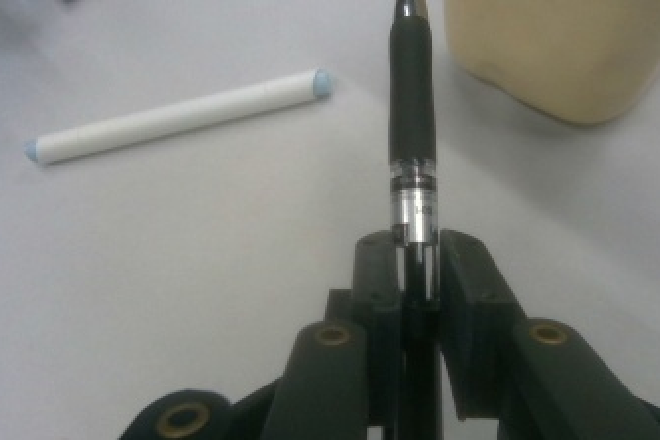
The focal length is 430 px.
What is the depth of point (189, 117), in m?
0.202
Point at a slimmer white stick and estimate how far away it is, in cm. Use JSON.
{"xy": [108, 133], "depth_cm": 20.2}
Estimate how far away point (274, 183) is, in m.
0.186
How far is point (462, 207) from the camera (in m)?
0.169
